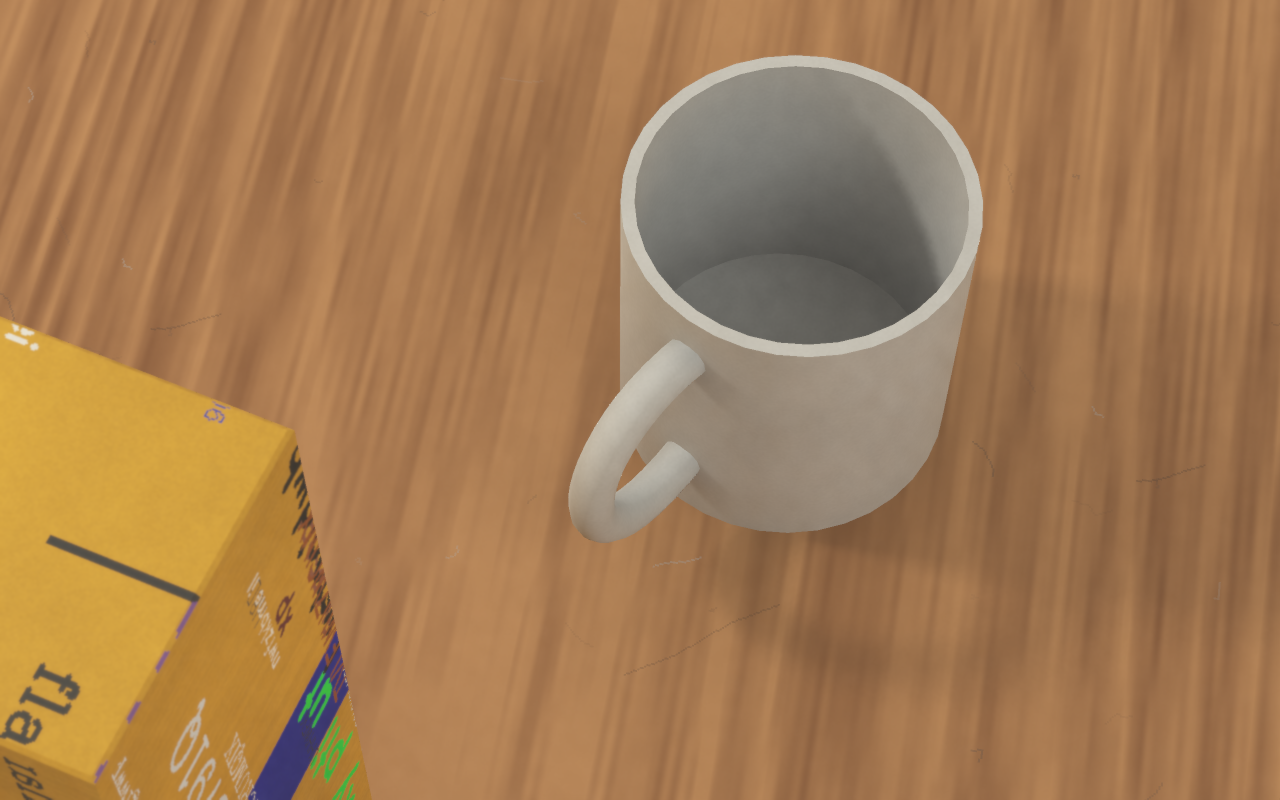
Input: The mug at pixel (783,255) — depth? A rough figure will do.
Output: 67cm.
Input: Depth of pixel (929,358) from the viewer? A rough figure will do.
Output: 59cm.
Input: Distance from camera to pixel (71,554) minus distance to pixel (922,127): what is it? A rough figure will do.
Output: -19cm.
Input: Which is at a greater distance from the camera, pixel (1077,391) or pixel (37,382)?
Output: Pixel (1077,391).
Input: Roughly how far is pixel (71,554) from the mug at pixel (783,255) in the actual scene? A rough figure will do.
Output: 29cm.
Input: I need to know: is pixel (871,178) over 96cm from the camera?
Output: No.
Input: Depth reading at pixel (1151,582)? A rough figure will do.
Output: 63cm.
